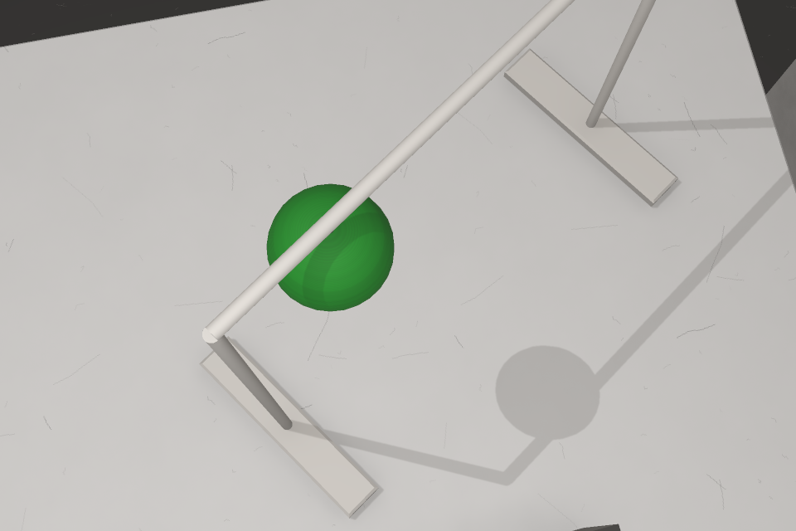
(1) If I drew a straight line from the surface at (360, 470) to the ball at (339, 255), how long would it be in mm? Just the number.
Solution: 331
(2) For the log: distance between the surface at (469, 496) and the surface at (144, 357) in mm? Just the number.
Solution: 267
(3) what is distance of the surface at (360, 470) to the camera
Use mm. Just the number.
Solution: 762
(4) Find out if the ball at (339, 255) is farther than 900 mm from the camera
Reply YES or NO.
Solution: NO
